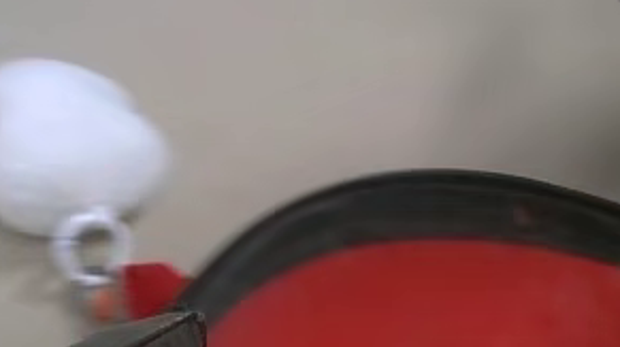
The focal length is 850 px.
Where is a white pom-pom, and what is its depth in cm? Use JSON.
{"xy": [50, 137], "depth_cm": 25.1}
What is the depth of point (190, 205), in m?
0.285
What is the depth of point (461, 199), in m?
0.264
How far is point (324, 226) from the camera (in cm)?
25.5
